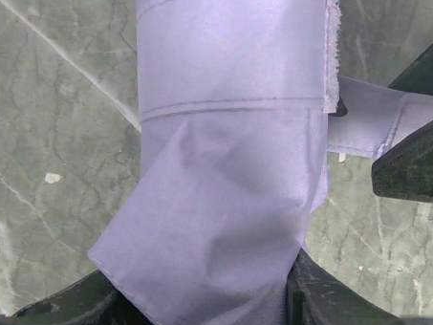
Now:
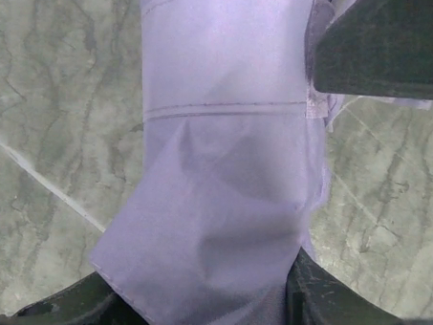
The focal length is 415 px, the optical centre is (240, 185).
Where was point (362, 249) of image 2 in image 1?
[429, 217]
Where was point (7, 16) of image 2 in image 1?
out of view
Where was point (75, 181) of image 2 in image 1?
hidden
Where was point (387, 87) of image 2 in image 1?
moved
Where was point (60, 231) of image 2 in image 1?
hidden
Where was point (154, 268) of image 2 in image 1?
moved
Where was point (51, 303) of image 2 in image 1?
on the gripper
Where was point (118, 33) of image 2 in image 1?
out of view
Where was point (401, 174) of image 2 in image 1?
out of view
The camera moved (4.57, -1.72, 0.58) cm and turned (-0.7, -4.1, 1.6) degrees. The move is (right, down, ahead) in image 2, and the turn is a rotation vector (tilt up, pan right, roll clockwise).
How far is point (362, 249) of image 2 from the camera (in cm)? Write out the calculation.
Match in image 1: (429, 217)
Lens distortion: small
Without the rotation = (429, 217) rotated by (0.7, 4.1, -1.6) degrees = (467, 207)
Shift in x = 467 - 362 = 105 px
Pixels from centre = 467 - 240 = 227 px
Depth = (focal length × move right - pixels from centre × move ahead) / shift = (415 × 4.57 - 227 × 0.58) / 105 = (1896.55 - 131.66) / 105 = 1764.89 / 105 = 16.8 cm
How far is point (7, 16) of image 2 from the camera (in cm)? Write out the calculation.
Match in image 1: out of view, so can't triangulate
Depth ≈ 13.3 cm
